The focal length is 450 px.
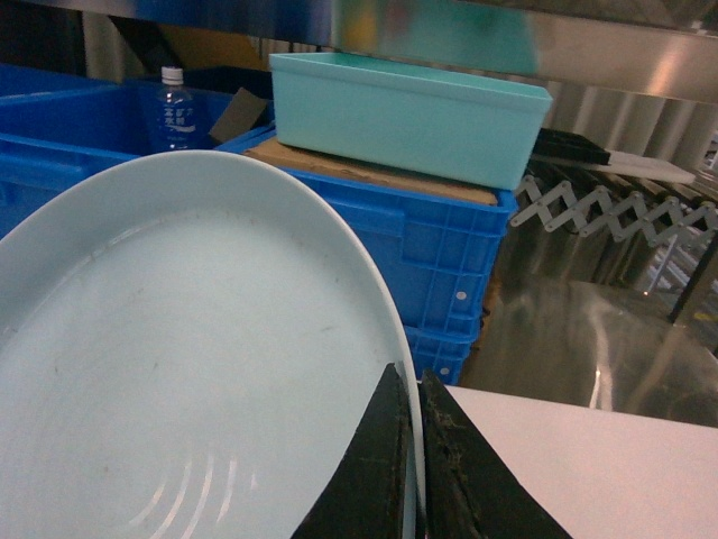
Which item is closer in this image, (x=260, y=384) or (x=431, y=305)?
(x=260, y=384)

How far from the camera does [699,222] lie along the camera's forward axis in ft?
4.59

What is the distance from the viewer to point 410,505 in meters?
0.08

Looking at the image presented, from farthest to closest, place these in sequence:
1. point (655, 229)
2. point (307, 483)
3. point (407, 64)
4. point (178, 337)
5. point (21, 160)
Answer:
point (655, 229), point (407, 64), point (21, 160), point (178, 337), point (307, 483)

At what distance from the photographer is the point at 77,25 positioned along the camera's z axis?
1.10 meters

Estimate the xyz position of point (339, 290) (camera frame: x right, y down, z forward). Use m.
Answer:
(-0.007, 0.003, 0.118)

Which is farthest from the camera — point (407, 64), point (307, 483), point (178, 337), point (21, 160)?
point (407, 64)

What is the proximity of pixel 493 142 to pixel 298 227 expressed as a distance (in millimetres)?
416

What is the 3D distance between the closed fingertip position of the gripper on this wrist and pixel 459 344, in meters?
0.43

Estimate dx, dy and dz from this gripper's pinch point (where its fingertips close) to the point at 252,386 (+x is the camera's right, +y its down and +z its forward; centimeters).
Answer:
(-4.0, 0.6, 2.1)

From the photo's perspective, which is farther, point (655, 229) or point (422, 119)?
point (655, 229)

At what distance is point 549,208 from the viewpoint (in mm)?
1388

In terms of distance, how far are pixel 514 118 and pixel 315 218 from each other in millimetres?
420

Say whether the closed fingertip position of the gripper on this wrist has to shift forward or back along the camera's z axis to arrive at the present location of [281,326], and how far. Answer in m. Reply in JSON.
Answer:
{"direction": "forward", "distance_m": 0.023}

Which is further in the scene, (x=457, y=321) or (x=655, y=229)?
(x=655, y=229)

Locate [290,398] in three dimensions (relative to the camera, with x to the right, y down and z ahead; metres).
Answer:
(-0.020, 0.031, 0.117)

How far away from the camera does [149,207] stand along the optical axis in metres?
0.14

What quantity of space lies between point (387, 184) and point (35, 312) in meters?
0.39

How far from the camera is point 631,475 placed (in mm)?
445

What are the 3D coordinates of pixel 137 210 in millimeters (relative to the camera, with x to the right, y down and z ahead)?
(-74, -22, 146)

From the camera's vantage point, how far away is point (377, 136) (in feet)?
1.70

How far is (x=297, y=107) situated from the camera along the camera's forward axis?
1.746 feet

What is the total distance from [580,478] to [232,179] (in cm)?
45.1

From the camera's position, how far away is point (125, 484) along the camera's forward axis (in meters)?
0.12

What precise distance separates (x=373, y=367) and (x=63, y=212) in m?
0.11

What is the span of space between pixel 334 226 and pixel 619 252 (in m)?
2.27

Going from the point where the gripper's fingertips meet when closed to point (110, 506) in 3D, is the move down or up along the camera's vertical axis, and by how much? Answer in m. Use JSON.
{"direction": "down", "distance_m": 0.038}
